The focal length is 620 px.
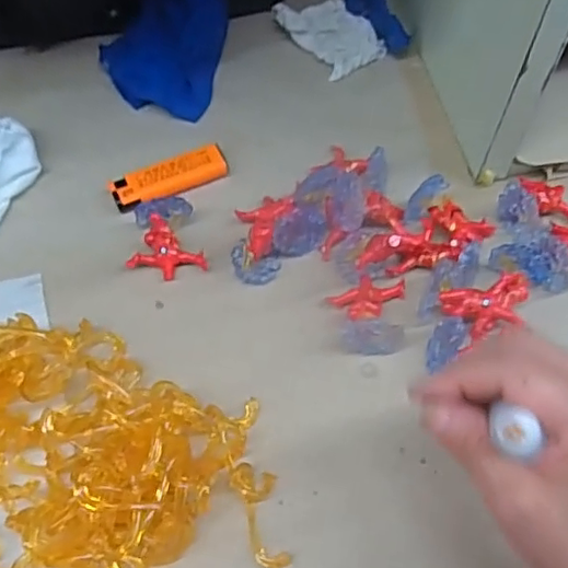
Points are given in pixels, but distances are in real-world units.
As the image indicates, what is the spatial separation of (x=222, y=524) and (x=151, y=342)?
12.2 centimetres

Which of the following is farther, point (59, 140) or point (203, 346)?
point (59, 140)

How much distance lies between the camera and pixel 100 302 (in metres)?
0.398

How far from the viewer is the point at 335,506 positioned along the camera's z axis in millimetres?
328

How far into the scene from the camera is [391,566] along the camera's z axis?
31.1 centimetres

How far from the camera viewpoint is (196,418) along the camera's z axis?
0.330m

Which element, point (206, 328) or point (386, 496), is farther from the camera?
point (206, 328)

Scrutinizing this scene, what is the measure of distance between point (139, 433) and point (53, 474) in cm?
5.2

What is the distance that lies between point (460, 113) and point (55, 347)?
0.306 meters

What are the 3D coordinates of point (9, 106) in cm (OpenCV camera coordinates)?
(-20.2, -12.5, 49.2)

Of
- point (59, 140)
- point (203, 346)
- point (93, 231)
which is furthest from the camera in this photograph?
point (59, 140)

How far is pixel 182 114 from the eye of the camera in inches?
19.07

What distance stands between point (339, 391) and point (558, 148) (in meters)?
0.233

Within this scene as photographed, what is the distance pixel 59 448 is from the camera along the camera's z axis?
0.329 m

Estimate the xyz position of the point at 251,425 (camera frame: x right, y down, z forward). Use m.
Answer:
(-0.019, 0.083, 0.354)

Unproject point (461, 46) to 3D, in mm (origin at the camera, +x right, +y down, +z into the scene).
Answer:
(118, -153, 443)

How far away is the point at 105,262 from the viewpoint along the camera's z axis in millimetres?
416

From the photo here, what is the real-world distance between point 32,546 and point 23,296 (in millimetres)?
167

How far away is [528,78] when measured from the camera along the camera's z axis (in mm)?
377

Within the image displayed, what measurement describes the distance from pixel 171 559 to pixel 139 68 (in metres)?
0.350

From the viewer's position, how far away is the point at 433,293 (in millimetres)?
372

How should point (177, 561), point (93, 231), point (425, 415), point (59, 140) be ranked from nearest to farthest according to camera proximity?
point (425, 415) < point (177, 561) < point (93, 231) < point (59, 140)

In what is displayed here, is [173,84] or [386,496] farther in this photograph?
[173,84]
